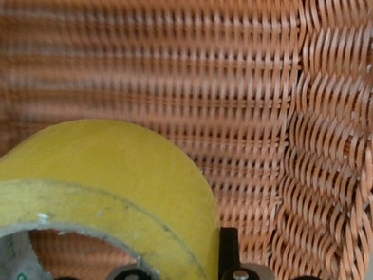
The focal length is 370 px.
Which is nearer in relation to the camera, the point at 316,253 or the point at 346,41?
the point at 346,41

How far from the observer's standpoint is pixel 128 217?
111 mm

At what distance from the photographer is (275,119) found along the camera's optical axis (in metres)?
0.219

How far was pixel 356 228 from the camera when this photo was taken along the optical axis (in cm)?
16.9

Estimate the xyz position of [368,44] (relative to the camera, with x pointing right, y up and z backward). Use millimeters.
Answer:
(80, 42, -152)

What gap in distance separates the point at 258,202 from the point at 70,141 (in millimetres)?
145

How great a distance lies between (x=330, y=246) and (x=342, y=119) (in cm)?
6.7

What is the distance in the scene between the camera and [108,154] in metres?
0.126

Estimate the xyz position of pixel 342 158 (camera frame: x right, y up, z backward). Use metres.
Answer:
(0.076, -0.009, -0.173)

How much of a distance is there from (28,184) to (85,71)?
125 mm

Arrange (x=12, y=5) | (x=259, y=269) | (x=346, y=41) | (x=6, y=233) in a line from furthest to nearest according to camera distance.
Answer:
(x=12, y=5) > (x=259, y=269) > (x=346, y=41) > (x=6, y=233)

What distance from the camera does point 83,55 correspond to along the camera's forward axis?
21.7 centimetres

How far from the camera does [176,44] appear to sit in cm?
20.9

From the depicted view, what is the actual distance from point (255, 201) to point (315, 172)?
55mm

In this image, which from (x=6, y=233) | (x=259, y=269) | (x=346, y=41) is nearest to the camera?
(x=6, y=233)

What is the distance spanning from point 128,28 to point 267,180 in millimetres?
126

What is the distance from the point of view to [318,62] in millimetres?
189

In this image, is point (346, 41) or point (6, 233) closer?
point (6, 233)

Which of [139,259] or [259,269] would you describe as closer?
[139,259]

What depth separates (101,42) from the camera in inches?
8.39

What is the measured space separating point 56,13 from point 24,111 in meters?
0.063

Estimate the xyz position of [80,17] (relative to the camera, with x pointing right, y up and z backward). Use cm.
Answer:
(-6.0, 6.9, -20.9)

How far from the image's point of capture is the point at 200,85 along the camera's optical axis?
0.709 feet
